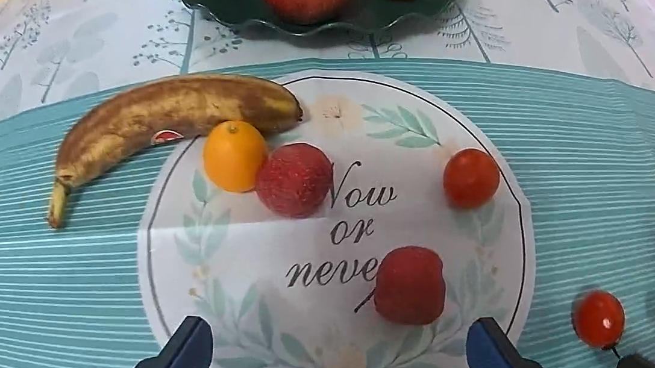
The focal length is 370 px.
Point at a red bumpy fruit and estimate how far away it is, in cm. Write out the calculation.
Location: (293, 187)
Endpoints: (275, 214), (315, 146)
Span in the image = √((315 - 275)² + (214 - 146)²) = 79 px
Actual span ≈ 3.4 cm
Distance = focal length · actual span / span in the image = 370 · 3.4 / 79 = 15.9 cm
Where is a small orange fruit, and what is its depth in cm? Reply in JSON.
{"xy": [234, 156], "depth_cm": 15.6}
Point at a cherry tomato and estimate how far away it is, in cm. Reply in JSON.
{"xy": [470, 179], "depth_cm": 16.5}
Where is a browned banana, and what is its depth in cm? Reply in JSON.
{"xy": [156, 123], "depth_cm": 16.9}
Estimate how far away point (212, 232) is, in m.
0.174
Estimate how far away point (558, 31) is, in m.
0.251
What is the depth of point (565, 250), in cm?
17.4
